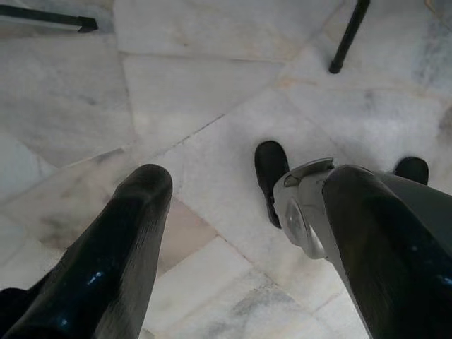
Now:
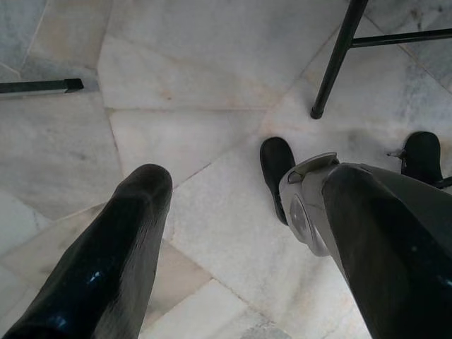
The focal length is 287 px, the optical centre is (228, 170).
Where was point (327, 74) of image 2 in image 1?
[353, 17]
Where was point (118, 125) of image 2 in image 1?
[131, 70]
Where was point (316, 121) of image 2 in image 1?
[334, 76]
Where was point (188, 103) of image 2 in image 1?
[205, 51]
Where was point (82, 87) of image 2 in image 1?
[96, 28]
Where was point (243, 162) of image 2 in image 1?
[257, 115]
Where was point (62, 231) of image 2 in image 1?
[66, 179]
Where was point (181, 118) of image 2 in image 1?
[197, 66]
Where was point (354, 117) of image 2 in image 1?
[373, 75]
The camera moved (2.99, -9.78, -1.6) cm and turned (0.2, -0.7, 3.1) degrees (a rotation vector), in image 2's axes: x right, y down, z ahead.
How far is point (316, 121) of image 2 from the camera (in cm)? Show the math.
In image 1: (334, 76)
Lens distortion: small
With the camera's turn undone = (334, 76) rotated by (-0.2, 0.7, -3.1) degrees = (333, 71)
Disparity in y = 71 - 121 = -50 px
Pixels from centre = 71 - 170 = -99 px
Depth = (focal length * move down - pixels from centre * move ahead) / disparity = (287 * (-9.78) - (-99) * (-1.6)) / (-50) = (-2806.86 - 158.4) / (-50) = -2965.26 / (-50) = 59.3 cm
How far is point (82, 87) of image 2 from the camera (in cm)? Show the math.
In image 1: (96, 28)
Lens distortion: small
With the camera's turn undone = (96, 28) rotated by (-0.2, 0.7, -3.1) degrees = (93, 37)
Disparity in y = 37 - 87 = -50 px
Pixels from centre = 37 - 170 = -133 px
Depth = (focal length * move down - pixels from centre * move ahead) / disparity = (287 * (-9.78) - (-133) * (-1.6)) / (-50) = (-2806.86 - 212.8) / (-50) = -3019.66 / (-50) = 60.4 cm
